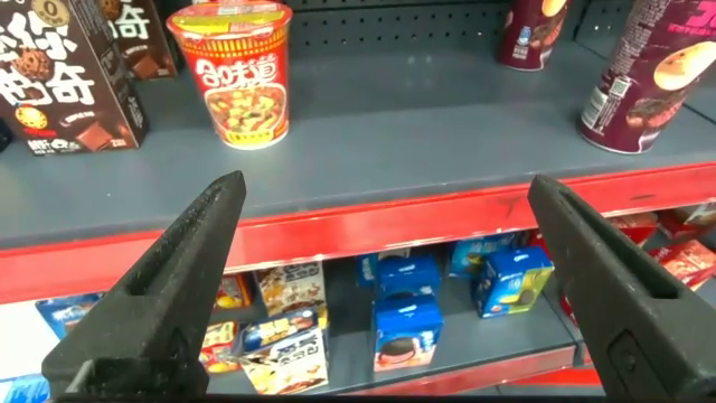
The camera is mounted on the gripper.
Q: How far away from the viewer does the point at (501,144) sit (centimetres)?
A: 34.0
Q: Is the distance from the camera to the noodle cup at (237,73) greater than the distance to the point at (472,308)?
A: No
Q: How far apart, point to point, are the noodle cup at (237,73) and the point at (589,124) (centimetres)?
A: 32.1
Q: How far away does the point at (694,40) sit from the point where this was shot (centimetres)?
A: 28.2
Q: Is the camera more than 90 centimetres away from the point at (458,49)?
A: No
